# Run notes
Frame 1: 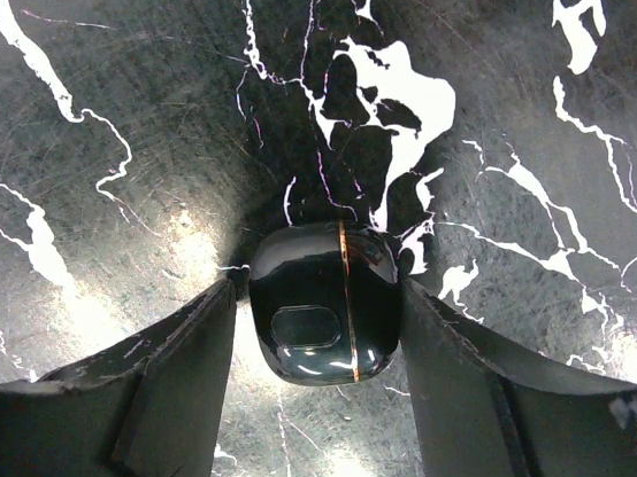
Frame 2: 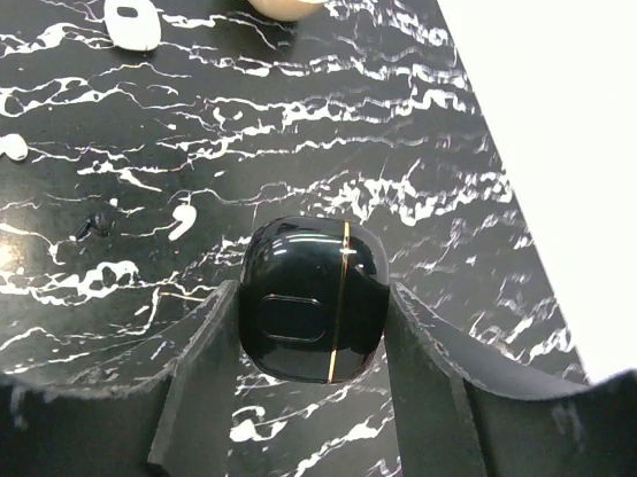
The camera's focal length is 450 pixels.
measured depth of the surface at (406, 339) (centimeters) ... 10.3
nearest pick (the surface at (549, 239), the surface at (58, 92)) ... surface at (58, 92)
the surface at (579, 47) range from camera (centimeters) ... 51.9
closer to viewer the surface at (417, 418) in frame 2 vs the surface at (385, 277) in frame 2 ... surface at (417, 418) in frame 2
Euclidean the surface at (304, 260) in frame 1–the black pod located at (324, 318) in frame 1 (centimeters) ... 1.8
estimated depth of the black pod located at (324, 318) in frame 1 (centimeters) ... 12.8
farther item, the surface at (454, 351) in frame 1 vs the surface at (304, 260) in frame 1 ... surface at (304, 260) in frame 1
